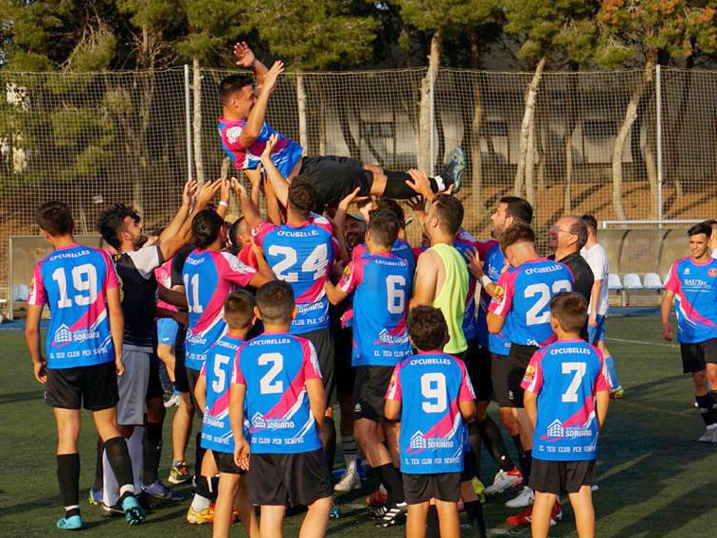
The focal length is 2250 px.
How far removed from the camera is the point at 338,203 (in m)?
17.5

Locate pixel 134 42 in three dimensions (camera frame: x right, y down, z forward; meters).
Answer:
(-6.86, -6.96, 69.23)

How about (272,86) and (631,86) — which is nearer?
(272,86)

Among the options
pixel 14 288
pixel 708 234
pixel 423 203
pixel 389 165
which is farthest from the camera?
pixel 389 165

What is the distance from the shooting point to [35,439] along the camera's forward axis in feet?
73.2

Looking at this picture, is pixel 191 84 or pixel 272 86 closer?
pixel 272 86

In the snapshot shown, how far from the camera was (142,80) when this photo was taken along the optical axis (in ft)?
192

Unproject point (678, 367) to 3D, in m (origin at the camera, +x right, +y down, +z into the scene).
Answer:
(4.65, 1.44, 32.65)

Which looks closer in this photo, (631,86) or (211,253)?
(211,253)

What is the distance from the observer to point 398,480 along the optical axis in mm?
15685

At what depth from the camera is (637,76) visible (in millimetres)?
64955

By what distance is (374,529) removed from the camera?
1534 cm

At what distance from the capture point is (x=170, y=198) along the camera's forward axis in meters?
58.5

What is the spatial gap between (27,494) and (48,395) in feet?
7.01

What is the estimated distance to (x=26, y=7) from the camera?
216ft

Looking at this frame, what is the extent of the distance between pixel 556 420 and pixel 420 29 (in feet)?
178

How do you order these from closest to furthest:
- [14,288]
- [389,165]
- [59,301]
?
[59,301]
[14,288]
[389,165]

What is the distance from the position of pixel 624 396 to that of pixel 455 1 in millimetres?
37684

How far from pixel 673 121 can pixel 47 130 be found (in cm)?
1885

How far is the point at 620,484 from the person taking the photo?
697 inches

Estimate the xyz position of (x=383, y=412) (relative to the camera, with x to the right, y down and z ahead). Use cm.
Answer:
(17, 100, 1570)

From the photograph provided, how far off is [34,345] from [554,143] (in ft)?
179

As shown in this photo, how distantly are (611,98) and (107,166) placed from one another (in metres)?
15.7
